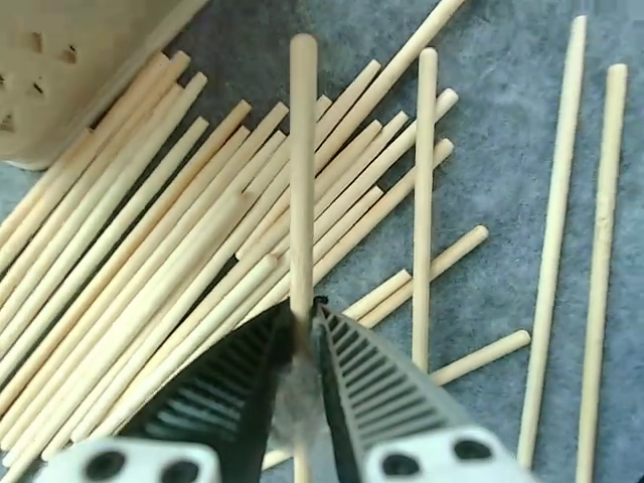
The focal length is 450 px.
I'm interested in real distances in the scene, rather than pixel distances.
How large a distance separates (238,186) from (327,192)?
1.30 inches

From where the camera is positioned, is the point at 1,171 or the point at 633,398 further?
the point at 1,171

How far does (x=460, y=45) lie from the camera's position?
152mm

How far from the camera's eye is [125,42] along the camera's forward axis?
0.481 feet

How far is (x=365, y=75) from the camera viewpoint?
0.156 metres

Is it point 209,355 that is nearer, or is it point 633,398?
point 209,355

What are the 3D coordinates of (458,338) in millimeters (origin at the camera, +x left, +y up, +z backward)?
(-52, -37, -172)

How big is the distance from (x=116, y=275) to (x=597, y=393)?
19.0 cm

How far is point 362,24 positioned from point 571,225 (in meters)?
0.099

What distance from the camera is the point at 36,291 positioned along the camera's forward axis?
0.191 meters

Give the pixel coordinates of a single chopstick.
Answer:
(303, 151)

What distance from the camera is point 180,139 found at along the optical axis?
0.169 meters

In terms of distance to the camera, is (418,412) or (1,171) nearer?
(418,412)

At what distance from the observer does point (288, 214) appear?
16.8cm

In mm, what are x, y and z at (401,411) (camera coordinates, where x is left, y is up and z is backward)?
(-16, -33, -89)

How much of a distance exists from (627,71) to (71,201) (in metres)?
0.206

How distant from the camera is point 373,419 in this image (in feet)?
0.288

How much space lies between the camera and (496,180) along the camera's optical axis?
0.159 meters
